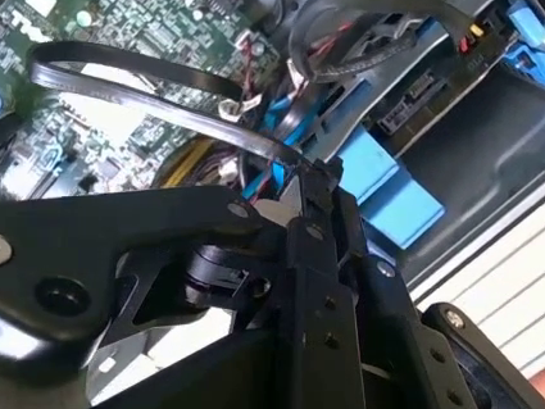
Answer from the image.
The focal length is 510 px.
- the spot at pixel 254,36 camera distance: 311 millimetres
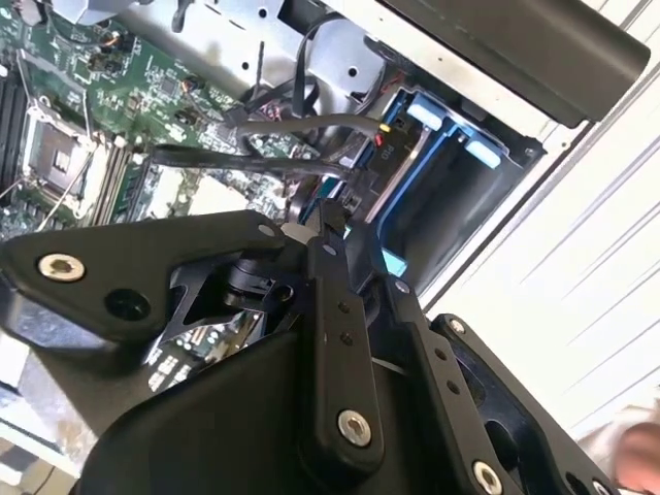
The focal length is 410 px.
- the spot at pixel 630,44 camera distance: 151 millimetres
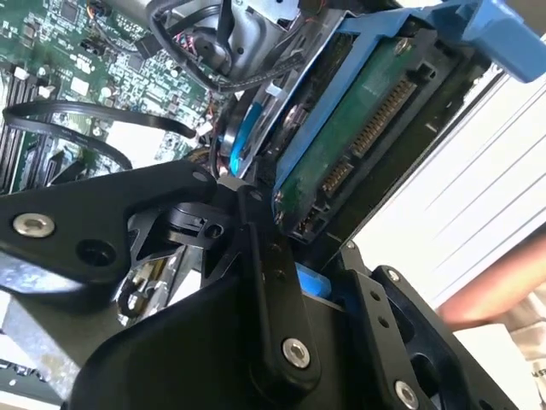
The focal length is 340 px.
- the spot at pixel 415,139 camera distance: 93 millimetres
